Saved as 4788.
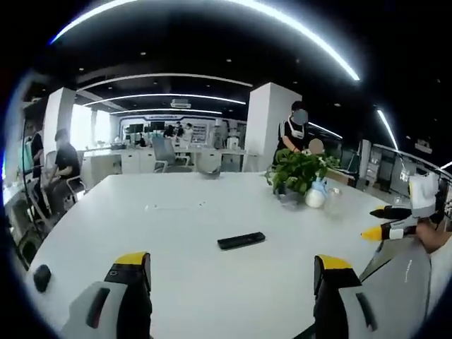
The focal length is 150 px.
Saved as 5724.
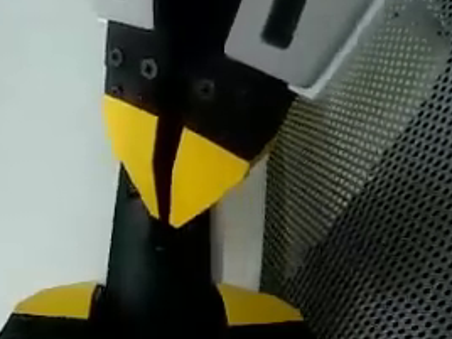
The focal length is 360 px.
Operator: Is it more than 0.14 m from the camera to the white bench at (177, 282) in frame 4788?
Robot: Yes.
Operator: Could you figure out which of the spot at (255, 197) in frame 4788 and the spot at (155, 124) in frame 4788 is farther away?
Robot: The spot at (155, 124) in frame 4788.
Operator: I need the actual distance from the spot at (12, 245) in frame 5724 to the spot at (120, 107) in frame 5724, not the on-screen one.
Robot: 0.08 m.
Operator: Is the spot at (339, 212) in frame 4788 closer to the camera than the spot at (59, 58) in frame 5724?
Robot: No.
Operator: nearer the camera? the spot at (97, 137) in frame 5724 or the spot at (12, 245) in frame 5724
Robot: The spot at (12, 245) in frame 5724.
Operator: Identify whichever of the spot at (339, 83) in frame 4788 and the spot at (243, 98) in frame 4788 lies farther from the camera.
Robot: The spot at (243, 98) in frame 4788.
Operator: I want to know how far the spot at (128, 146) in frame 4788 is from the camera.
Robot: 2.86 m.
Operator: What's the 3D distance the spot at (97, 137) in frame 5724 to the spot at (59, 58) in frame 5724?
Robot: 0.07 m.
